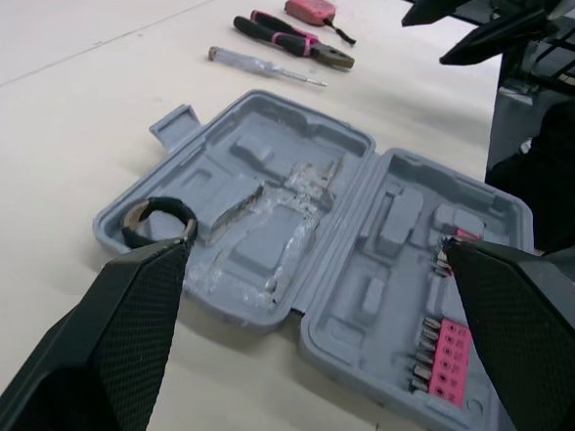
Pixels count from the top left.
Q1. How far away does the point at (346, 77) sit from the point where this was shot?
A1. 441 mm

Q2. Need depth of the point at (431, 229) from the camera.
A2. 271 mm

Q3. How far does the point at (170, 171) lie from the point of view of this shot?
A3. 256 mm

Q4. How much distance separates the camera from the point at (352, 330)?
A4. 206 mm

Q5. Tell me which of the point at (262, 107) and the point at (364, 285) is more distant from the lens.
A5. the point at (262, 107)

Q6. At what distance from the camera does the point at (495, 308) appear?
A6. 80 mm

